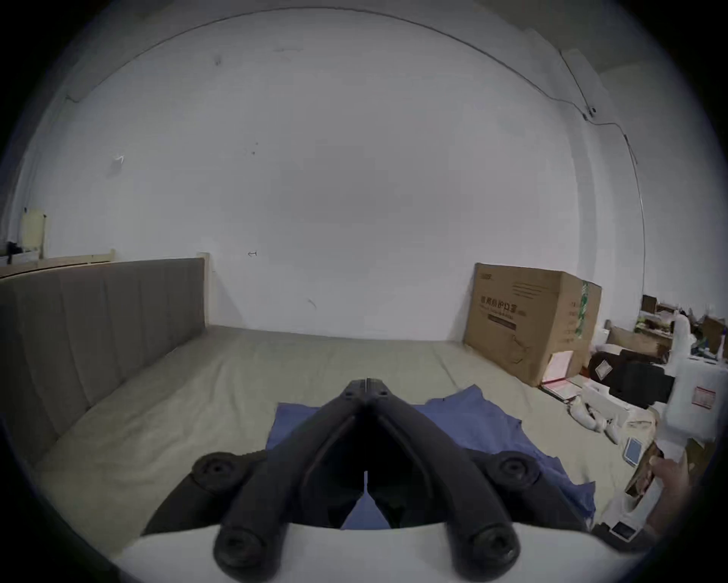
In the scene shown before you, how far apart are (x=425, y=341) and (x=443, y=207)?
764 millimetres

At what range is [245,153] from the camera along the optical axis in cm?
87.6

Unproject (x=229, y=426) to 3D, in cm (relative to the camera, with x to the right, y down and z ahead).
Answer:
(-30.8, 30.7, 36.8)

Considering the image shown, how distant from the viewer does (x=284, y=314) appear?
1049mm

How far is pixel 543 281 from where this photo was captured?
70.6cm

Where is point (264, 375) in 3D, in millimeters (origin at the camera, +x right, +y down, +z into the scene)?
(-325, 271, 625)

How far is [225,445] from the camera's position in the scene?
1.018 ft

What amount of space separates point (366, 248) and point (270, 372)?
0.716 metres

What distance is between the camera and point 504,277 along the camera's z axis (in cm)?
96.1

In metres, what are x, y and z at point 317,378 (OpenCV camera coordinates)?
(-0.153, 0.283, 0.665)

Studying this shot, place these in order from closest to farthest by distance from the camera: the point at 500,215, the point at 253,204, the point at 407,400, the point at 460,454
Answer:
1. the point at 460,454
2. the point at 407,400
3. the point at 253,204
4. the point at 500,215

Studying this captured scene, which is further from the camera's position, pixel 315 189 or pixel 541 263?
pixel 541 263

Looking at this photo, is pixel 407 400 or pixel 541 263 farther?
pixel 541 263

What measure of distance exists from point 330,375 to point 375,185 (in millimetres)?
909

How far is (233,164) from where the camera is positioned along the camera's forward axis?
2.872ft

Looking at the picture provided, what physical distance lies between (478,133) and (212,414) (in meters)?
1.886

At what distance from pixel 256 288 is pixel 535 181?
204.3 centimetres

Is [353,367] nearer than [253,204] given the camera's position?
Yes

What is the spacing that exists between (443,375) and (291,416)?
1.916 feet

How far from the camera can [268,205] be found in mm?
951

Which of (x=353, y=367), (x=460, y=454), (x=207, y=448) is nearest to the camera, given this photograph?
(x=460, y=454)

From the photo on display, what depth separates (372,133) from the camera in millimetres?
964

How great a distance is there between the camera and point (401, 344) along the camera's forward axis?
1.088 metres
